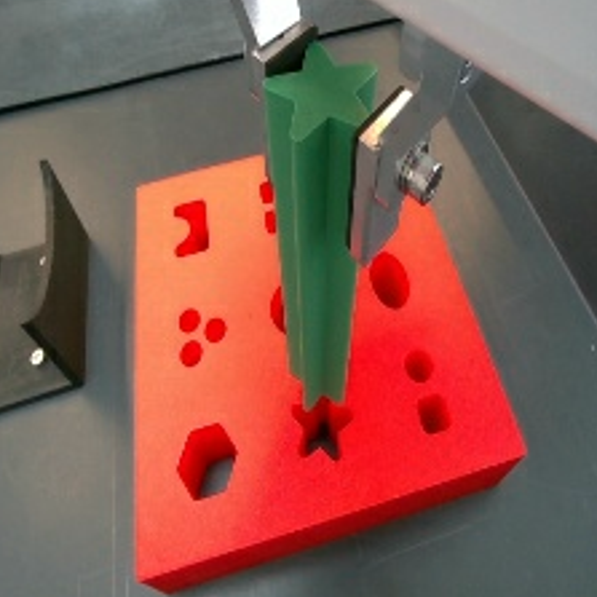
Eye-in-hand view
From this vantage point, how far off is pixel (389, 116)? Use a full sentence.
Measured from the camera, pixel (389, 116) is 105 mm away.
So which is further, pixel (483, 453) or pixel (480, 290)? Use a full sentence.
From the camera's viewpoint, the farther of pixel (483, 453) and pixel (480, 290) is pixel (480, 290).
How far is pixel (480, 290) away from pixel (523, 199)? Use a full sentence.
In the real scene, pixel (480, 290) and pixel (523, 199) are separated by 96 mm, point to point.
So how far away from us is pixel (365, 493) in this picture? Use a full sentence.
Along the camera's viewing axis, pixel (365, 493) is 240 mm out.
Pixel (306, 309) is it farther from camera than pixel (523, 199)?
No.
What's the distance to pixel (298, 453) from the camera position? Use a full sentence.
From the lens, pixel (298, 453) is about 252 mm away.
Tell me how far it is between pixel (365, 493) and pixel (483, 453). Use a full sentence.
The vector from pixel (365, 493) to pixel (483, 453) has a length of 72 mm.
